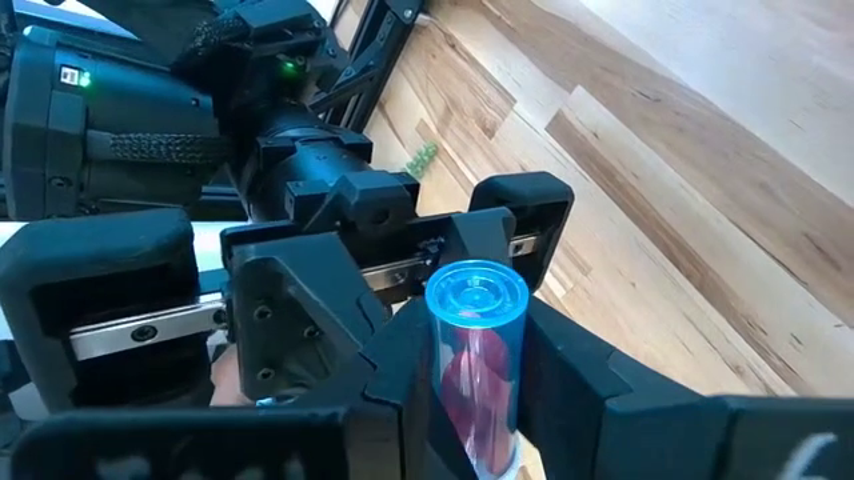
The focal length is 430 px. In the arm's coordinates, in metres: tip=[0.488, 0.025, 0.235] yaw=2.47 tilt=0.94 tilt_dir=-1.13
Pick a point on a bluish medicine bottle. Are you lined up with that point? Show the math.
Bluish medicine bottle: at (474, 346)
Going straight down, the gripper lands at: (757, 273)
Offset right in the picture ≈ 0.016 m (measured in the arm's xy plane; from this camera angle, the point appears left of the landing spot)
Offset up in the picture ≈ -0.003 m
Picture right, in the arm's axes = (cos(yaw), sin(yaw)) = (cos(2.47), sin(2.47)) = (-0.783, 0.622)
Picture up, in the arm's axes = (-sin(yaw), cos(yaw)) = (-0.622, -0.783)
Move = offset right × picture right + offset up × picture up = 0.016 × (-0.783, 0.622) + (-0.003) × (-0.622, -0.783) = (-0.011, 0.012) m
Target = tip + move = (0.488, 0.025) + (-0.011, 0.012) = (0.477, 0.037) m
Length of the move = √((-0.011)² + 0.012²) = 0.016 m
Lined up (within 0.02 m)? 0.016 < 0.02, so yes
